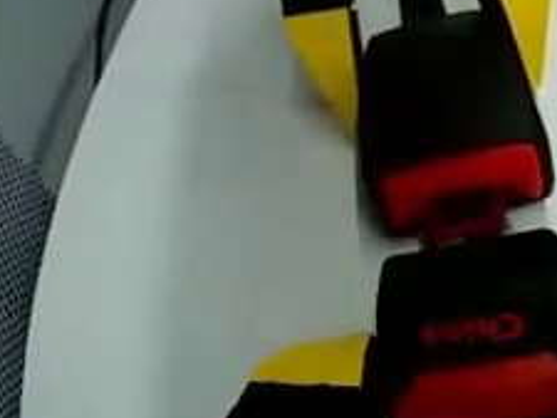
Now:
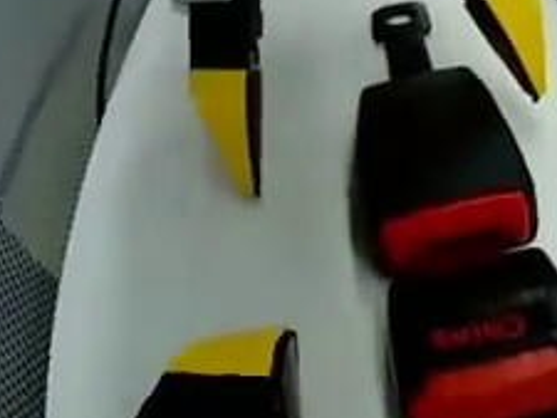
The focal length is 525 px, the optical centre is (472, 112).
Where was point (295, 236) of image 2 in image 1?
[266, 194]
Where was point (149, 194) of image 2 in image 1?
[143, 150]
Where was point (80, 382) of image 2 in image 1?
[67, 329]
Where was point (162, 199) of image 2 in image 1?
[153, 155]
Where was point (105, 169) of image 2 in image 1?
[107, 126]
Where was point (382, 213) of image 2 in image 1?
moved
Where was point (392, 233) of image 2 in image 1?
moved
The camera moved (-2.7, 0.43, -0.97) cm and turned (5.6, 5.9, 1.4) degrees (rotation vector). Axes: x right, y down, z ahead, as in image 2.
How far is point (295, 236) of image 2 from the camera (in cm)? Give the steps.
In image 1: (266, 194)
Lens distortion: too large to triangulate
Depth by eye ≈ 16.8 cm
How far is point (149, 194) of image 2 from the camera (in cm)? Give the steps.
In image 1: (143, 150)
Lens distortion: too large to triangulate
Depth by eye ≈ 18.4 cm
